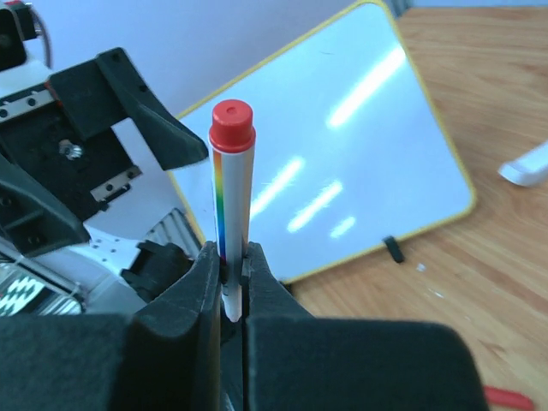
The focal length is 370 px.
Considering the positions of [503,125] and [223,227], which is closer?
[223,227]

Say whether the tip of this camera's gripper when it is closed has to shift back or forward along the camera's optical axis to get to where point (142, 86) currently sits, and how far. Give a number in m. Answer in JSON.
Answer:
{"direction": "forward", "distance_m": 0.119}

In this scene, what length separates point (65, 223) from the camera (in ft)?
0.610

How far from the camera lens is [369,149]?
454mm

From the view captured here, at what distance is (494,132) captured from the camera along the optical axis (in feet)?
1.725

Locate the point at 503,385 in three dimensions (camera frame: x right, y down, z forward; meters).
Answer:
(0.210, 0.165, 0.348)

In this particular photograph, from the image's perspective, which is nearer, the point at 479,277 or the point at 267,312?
the point at 267,312

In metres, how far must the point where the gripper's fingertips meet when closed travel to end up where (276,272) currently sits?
0.377

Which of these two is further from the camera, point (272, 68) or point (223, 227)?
point (272, 68)

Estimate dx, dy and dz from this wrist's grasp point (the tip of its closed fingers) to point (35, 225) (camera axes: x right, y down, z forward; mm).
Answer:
(-136, -6, 75)

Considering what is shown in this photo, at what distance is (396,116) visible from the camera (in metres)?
0.439

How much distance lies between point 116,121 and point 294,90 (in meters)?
0.251

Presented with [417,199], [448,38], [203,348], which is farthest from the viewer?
[448,38]

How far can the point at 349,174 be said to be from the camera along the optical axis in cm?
46.6

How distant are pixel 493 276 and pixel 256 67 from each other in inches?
14.43

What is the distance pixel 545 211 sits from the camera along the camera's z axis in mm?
425

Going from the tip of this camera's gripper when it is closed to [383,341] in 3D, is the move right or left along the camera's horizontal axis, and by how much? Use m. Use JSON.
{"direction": "right", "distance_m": 0.025}

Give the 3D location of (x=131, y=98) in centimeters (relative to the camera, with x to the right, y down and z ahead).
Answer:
(-10.3, -7.8, 25.9)

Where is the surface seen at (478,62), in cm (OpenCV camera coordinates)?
(33.9, -23.9, 62.9)

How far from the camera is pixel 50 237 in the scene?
0.214m

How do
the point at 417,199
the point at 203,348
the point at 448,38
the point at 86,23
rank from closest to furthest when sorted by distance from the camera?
the point at 203,348 → the point at 417,199 → the point at 86,23 → the point at 448,38

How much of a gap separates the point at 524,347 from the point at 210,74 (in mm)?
684

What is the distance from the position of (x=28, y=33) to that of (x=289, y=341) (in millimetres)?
303

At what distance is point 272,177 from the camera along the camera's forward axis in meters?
0.490

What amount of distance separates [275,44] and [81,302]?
723 mm

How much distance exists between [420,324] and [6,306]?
121.2cm

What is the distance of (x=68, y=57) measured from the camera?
63.6cm
